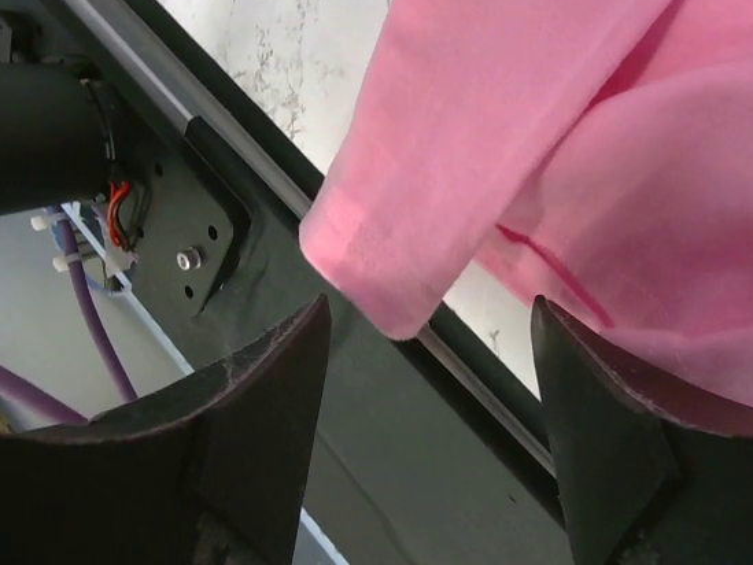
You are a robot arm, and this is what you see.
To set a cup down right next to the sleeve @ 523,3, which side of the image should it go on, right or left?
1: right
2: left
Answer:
1: right
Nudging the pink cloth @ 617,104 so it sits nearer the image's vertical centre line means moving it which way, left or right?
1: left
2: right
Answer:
1: left
